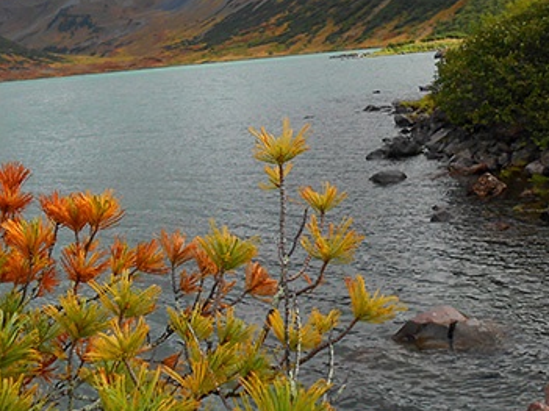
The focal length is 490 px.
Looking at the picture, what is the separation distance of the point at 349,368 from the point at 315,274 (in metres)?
4.59

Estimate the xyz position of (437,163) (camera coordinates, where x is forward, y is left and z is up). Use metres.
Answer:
(28.47, -8.24, 2.45)

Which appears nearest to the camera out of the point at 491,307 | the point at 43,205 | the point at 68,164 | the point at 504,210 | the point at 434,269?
the point at 43,205

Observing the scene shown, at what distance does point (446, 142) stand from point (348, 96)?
33877mm

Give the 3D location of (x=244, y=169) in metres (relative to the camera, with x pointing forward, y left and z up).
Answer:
(29.52, 1.92, 2.21)

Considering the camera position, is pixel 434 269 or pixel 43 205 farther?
pixel 434 269

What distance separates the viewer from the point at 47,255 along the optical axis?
3508mm

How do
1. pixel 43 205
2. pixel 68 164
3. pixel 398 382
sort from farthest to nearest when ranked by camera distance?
pixel 68 164, pixel 398 382, pixel 43 205

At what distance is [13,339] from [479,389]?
997 centimetres

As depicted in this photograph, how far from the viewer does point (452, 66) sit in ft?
91.3

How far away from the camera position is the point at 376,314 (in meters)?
3.38

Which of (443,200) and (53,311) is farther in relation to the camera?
(443,200)

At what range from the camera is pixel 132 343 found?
239 cm

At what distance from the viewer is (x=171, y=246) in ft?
13.2

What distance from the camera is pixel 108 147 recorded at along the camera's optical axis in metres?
38.9

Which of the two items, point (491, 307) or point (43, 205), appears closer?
point (43, 205)

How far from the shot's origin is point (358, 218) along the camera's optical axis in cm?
2105

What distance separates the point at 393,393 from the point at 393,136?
89.7 feet

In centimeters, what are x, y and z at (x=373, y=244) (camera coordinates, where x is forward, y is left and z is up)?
(1835, -315, -121)

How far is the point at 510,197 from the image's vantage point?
70.4 feet

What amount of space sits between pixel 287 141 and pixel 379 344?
9.66m

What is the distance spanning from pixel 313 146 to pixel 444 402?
2551cm

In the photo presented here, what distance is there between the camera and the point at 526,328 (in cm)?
1256
